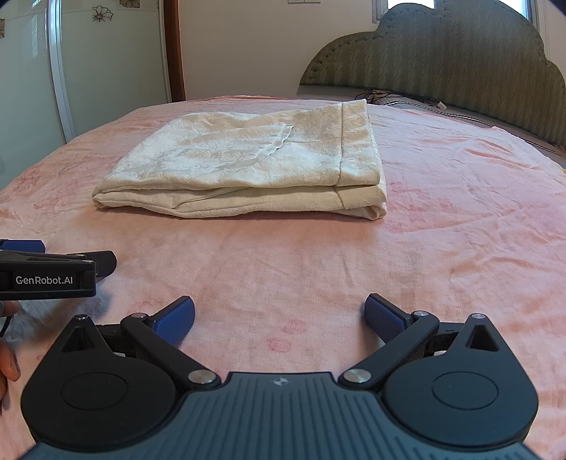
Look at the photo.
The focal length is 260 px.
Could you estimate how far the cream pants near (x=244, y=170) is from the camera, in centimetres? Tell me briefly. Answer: The cream pants near (x=244, y=170) lies at roughly 21.7 cm from the camera.
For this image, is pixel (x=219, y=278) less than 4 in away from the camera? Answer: no
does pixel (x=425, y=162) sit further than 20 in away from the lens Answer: no
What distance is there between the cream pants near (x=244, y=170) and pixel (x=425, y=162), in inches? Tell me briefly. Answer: The distance separating the cream pants near (x=244, y=170) and pixel (x=425, y=162) is roughly 10.2 in.
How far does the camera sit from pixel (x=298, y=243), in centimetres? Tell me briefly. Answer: Pixel (x=298, y=243) lies at roughly 19.7 cm from the camera.
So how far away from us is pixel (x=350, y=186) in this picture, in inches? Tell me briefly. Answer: In camera coordinates, pixel (x=350, y=186) has a depth of 8.3 in.
